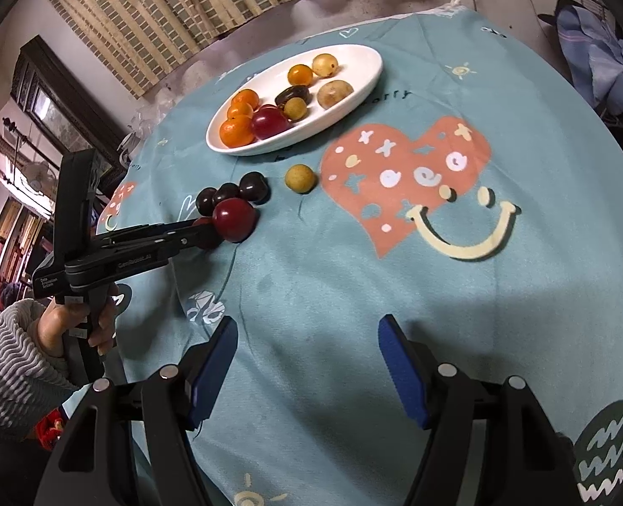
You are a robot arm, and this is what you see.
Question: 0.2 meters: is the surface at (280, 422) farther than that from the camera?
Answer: No

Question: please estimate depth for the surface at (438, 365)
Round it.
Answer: ~0.07 meters

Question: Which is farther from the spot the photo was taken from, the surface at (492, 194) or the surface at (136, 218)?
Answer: The surface at (136, 218)

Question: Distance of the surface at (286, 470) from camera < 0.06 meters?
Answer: No

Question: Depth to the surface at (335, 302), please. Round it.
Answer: ~0.17 meters

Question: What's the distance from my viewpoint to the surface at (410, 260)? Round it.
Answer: ~0.15 meters

